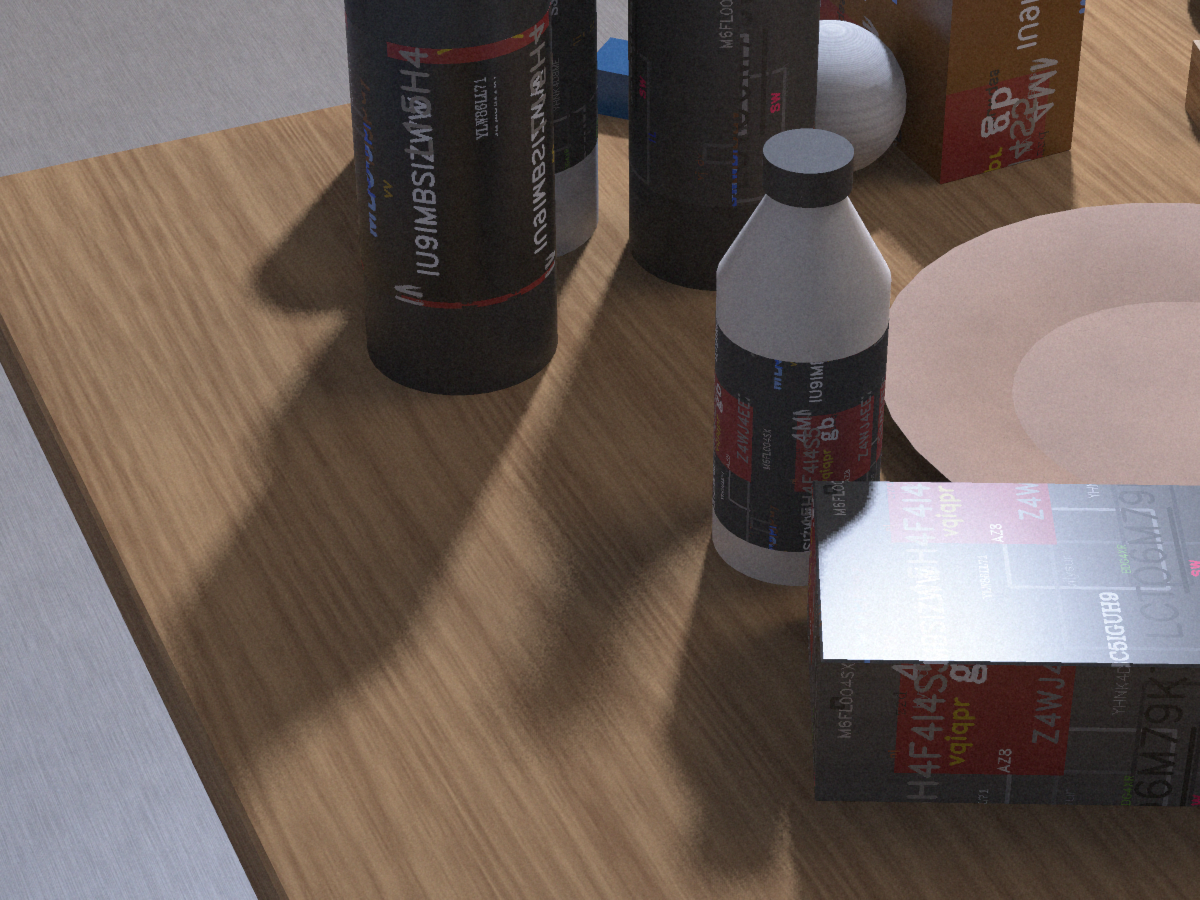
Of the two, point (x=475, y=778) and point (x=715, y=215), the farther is point (x=715, y=215).
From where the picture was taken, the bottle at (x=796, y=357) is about 0.96 m away.
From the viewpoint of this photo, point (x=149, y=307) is 1.17 m away.
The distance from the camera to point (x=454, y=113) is 1.04 m.
